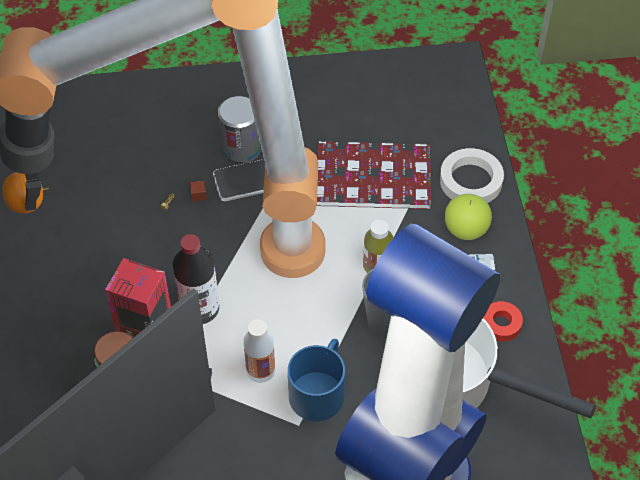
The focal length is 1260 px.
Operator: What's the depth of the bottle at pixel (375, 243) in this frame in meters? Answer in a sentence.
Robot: The depth is 2.10 m.
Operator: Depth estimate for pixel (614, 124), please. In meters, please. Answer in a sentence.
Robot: That's 3.47 m.
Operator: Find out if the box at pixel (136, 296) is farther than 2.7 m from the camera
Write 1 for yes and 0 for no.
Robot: 0
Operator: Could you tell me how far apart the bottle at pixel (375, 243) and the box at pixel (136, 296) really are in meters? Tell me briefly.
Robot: roughly 0.42 m
